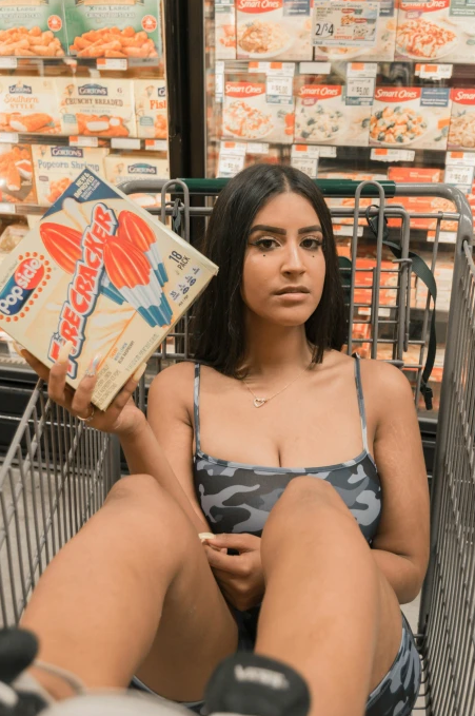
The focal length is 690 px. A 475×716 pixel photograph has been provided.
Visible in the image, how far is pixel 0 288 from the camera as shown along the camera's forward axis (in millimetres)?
989

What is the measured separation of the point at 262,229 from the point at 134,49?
5.21ft

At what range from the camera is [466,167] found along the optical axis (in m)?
2.39

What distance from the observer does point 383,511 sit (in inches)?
49.2

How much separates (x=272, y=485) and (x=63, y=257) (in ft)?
1.68

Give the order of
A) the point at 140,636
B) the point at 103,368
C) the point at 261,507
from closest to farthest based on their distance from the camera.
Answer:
the point at 140,636 < the point at 103,368 < the point at 261,507

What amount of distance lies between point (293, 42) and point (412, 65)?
1.35ft

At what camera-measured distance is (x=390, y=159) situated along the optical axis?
2.43m

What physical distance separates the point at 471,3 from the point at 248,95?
78 cm

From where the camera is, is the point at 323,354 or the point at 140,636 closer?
the point at 140,636

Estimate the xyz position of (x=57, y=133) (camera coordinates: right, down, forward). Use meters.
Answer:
(-0.70, -0.88, 2.69)

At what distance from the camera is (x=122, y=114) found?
259 cm

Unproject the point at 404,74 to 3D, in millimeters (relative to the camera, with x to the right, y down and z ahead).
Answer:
(568, -962, 2351)

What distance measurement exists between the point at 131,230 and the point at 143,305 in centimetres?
11

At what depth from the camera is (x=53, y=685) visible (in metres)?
0.61

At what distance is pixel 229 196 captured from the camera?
1242mm

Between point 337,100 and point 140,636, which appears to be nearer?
point 140,636

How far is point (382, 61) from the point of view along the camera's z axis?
2331 millimetres

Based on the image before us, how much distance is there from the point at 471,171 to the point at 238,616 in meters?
1.82

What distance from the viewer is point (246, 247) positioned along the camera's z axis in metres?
1.21

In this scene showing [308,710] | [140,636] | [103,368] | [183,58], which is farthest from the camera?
[183,58]

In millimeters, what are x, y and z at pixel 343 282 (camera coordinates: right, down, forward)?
(231, -165, 1504)

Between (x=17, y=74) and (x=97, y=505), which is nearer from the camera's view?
(x=97, y=505)
